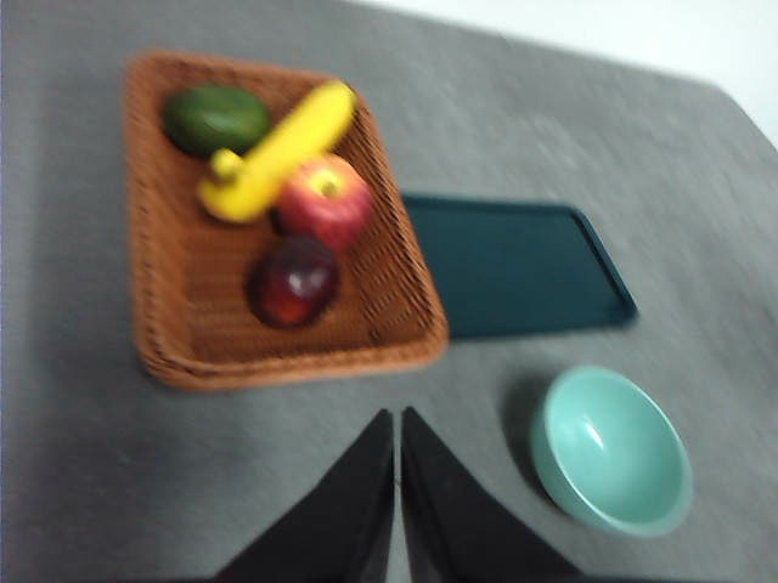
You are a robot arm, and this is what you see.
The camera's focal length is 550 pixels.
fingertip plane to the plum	228 millimetres
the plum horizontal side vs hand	left
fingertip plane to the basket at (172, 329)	197 millimetres
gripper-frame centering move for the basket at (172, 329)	136 millimetres to the left; 66 millimetres down
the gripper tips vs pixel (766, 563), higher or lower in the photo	higher
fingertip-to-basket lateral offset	136 millimetres to the left
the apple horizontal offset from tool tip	54 millimetres to the left
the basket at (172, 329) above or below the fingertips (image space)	above
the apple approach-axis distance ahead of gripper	289 millimetres
